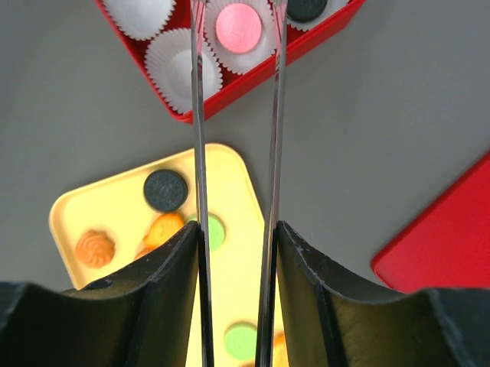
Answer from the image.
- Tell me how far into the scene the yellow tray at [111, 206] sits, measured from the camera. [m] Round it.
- Maybe 0.33 m.
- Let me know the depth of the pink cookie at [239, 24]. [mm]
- Looks like 286 mm.
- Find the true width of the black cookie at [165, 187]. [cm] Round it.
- It measures about 5 cm.
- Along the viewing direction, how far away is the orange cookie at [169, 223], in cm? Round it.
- Somewhere near 31 cm.
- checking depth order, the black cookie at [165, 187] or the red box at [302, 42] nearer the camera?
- The red box is the nearer one.
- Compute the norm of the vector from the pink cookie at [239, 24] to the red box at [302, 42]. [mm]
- They're about 71 mm apart.
